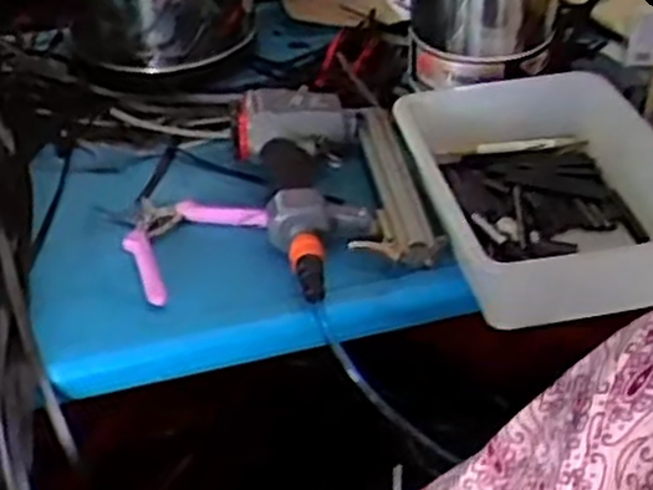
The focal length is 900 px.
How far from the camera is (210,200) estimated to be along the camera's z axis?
0.83m

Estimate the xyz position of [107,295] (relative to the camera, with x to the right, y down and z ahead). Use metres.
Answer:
(-0.178, 0.041, 0.739)

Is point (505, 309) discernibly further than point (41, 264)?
No

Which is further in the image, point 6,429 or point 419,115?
point 419,115

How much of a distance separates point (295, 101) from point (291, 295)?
224mm

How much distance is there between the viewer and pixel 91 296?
73.7 centimetres

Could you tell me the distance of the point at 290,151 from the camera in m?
0.86

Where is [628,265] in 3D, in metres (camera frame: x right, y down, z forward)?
(0.225, 0.015, 0.659)

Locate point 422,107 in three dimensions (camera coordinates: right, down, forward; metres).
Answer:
(0.089, -0.128, 0.834)

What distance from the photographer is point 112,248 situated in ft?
2.63

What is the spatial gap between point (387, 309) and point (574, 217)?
198 millimetres

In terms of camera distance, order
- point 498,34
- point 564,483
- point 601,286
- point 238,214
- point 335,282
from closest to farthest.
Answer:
point 564,483 < point 601,286 < point 335,282 < point 238,214 < point 498,34

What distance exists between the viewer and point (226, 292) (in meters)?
0.74

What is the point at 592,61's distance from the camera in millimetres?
1033

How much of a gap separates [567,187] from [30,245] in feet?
1.58

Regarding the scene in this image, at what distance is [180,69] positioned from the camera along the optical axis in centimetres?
98.1

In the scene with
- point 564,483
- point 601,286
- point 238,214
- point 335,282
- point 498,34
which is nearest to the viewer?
point 564,483

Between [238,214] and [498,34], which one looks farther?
[498,34]

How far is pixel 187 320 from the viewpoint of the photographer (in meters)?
0.71

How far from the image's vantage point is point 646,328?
0.869 ft

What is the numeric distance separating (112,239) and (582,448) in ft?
2.02

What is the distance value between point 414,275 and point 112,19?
0.46 meters

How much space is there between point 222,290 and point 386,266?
0.451 ft
